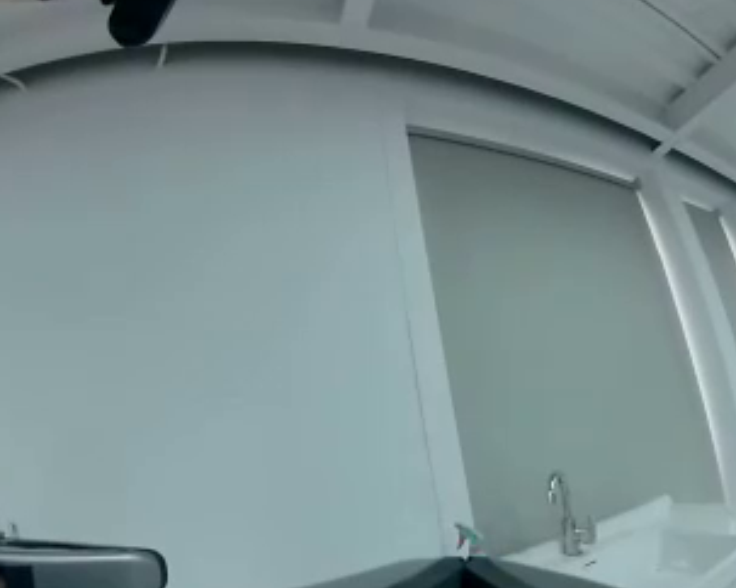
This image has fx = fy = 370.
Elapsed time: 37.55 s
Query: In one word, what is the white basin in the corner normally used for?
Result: Washing
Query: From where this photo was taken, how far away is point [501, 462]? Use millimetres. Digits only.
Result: 1068
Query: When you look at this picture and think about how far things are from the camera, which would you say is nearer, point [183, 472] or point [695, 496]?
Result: point [183, 472]
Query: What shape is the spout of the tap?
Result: The spout is curved over like a hook.
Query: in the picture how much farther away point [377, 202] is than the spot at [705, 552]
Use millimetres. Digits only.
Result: 705
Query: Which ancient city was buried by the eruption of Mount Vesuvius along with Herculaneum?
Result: Pompeii
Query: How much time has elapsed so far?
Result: 37.55 seconds
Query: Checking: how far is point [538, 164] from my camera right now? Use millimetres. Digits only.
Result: 1772
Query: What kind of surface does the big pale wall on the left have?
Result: Plain and smooth
